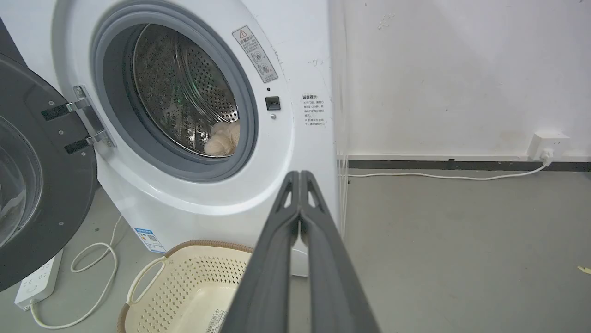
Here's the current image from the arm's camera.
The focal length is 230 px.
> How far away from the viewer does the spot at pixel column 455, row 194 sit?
78.5 cm
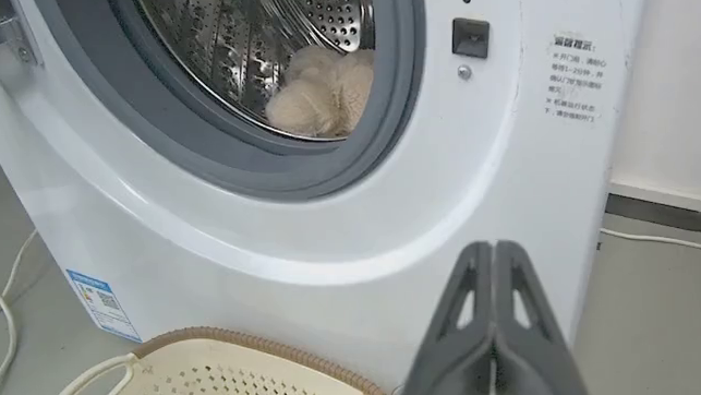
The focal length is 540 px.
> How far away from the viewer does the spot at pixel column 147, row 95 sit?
53.9 cm
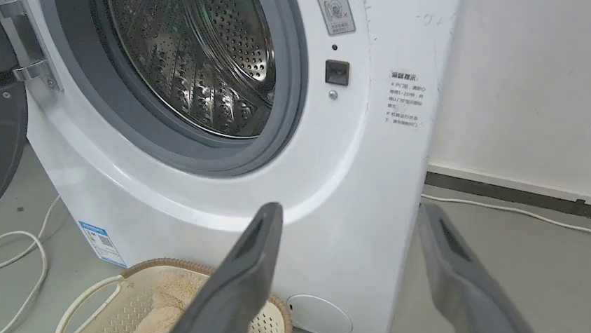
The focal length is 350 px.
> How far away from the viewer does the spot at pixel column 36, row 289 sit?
73.8 cm
